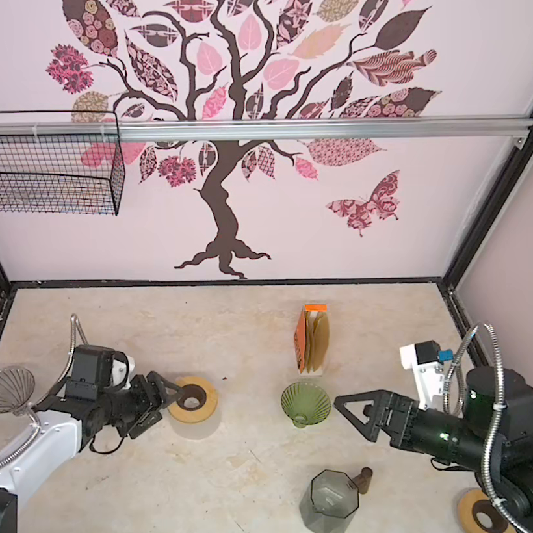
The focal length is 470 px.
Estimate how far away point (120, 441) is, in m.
0.76
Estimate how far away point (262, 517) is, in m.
0.86
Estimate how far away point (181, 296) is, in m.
1.22
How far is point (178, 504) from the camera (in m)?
0.88
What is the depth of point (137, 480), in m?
0.91
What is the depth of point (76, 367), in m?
0.70
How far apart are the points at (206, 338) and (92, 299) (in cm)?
31.8
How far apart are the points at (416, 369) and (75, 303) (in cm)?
84.5
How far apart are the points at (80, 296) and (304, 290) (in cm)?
57.5
